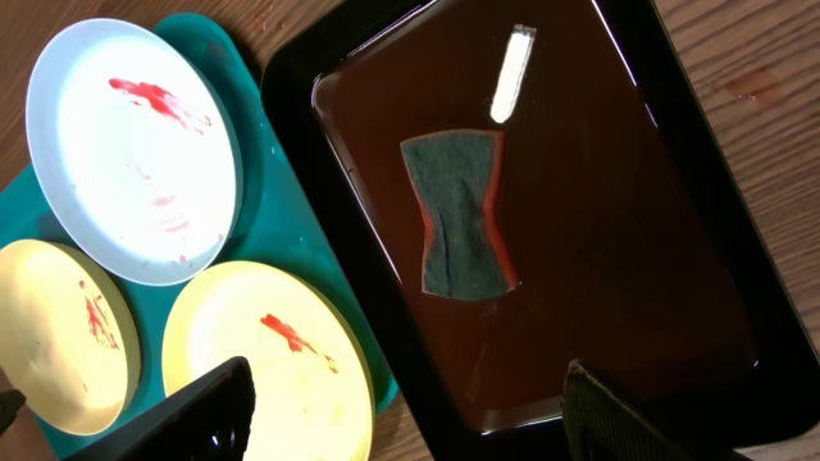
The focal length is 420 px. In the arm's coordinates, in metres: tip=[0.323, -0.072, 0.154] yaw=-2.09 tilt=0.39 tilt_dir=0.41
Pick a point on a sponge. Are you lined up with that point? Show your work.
Sponge: pixel (458, 214)
Going straight down, the gripper lands at: (487, 246)
Gap right in the picture ≈ -0.016 m
Gap up in the picture ≈ 0.016 m
Picture right, in the arm's axes = (cos(yaw), sin(yaw)) = (cos(-2.09), sin(-2.09)) = (-0.496, -0.868)
Picture up, in the arm's axes = (-sin(yaw), cos(yaw)) = (0.868, -0.496)
Move = gap right · picture right + gap up · picture up = -0.016 · (-0.496, -0.868) + 0.016 · (0.868, -0.496) = (0.022, 0.006) m
Goal = tip + move = (0.323, -0.072) + (0.022, 0.006) = (0.345, -0.066) m
Length of the move = √(0.022² + 0.006²) = 0.023 m
Lined up (within 0.02 m)? 0.023 ≥ 0.02, so no
